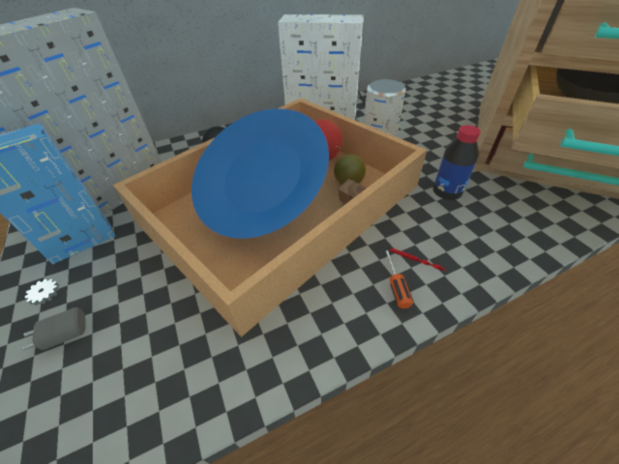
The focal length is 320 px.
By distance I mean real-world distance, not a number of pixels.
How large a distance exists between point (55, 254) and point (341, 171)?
0.458 meters

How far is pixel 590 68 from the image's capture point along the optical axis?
0.438 meters

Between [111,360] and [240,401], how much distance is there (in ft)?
0.544

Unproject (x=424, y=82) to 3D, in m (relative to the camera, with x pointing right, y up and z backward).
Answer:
(0.322, 0.419, -0.887)

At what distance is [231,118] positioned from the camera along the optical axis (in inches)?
31.24

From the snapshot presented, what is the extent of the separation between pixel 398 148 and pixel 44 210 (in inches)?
21.20

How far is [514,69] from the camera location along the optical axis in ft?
1.550

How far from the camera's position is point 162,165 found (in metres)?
0.513

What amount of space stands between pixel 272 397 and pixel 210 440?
70 millimetres

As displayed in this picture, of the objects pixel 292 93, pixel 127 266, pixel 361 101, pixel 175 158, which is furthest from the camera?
pixel 361 101

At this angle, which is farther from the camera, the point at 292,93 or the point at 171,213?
the point at 292,93

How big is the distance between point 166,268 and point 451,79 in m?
0.891

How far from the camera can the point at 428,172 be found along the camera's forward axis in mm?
603

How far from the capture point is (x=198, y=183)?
49.8 cm

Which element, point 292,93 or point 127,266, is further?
point 292,93

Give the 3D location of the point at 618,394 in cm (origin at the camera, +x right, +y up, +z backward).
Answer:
(103.7, -54.7, -106.0)

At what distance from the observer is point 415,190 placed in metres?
0.567

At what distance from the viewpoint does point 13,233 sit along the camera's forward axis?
1.714ft

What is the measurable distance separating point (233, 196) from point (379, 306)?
268mm

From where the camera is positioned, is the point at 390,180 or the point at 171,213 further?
the point at 171,213

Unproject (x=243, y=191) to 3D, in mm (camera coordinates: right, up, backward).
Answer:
(-101, 61, -483)

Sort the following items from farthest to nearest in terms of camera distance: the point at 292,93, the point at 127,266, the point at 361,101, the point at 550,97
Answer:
1. the point at 361,101
2. the point at 292,93
3. the point at 127,266
4. the point at 550,97

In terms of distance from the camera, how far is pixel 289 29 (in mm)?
612
